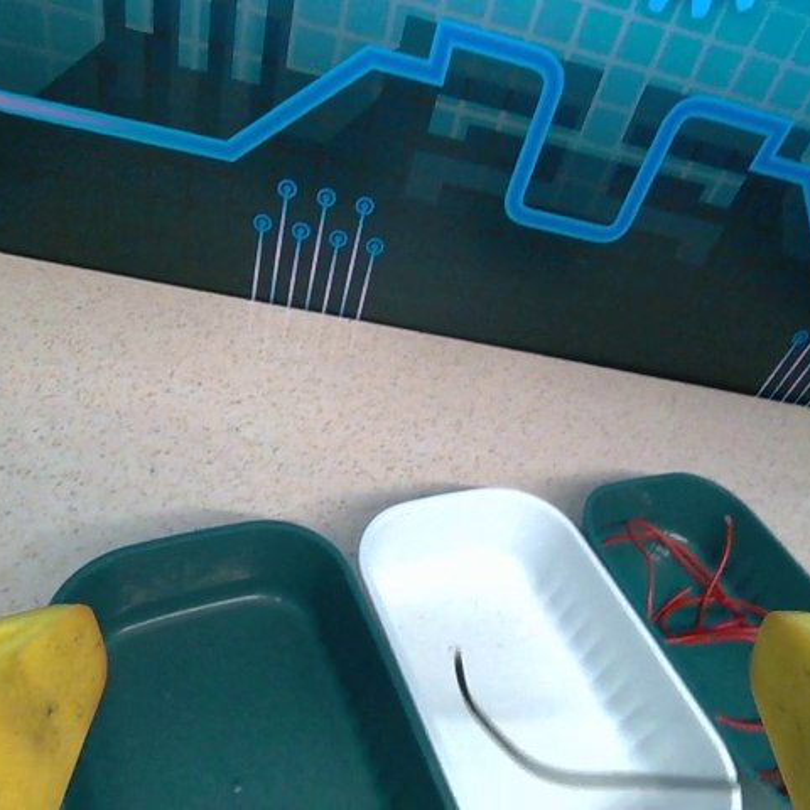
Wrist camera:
Q: If this photo were rotated a quarter turn clockwise, which part would the teal tray at <257, 692> end up in, top or bottom?
A: Top.
Q: Suppose the left side of the image were blacked out. Would the part of the teal tray at <257, 692> be hidden?
A: Yes.
